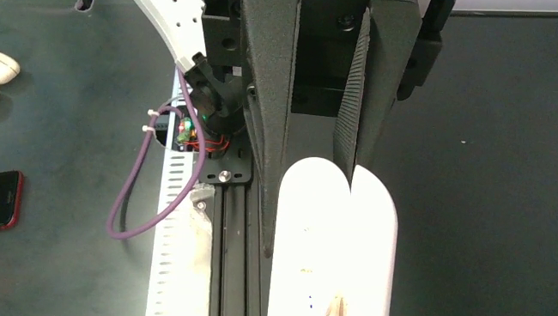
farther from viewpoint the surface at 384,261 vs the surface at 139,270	The surface at 139,270
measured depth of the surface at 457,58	623 mm
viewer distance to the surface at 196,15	394 mm
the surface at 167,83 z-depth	579 mm
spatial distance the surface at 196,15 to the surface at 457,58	461 mm
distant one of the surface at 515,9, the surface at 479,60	The surface at 515,9
